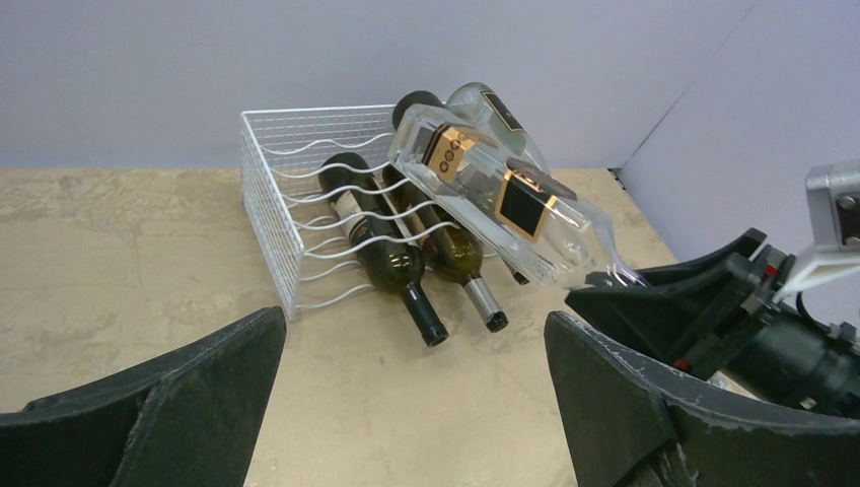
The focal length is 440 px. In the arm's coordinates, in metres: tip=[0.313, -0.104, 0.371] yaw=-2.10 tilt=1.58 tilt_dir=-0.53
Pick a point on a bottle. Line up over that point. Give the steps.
Bottle: at (392, 261)
Where the gripper would land: below the picture
Offset right in the picture ≈ 0.044 m
Offset up in the picture ≈ 0.265 m
Picture right, in the arm's axes = (cos(yaw), sin(yaw)) = (cos(-2.10), sin(-2.10)) = (-0.505, -0.863)
Picture up, in the arm's axes = (-sin(yaw), cos(yaw)) = (0.863, -0.505)
Move = offset right · picture right + offset up · picture up = 0.044 · (-0.505, -0.863) + 0.265 · (0.863, -0.505) = (0.206, -0.172) m
Goal = tip + move = (0.313, -0.104) + (0.206, -0.172) = (0.519, -0.276) m
Length of the move = √(0.206² + (-0.172)²) = 0.268 m
Lined up to begin with (within 0.02 m)? 0.268 ≥ 0.02, so no
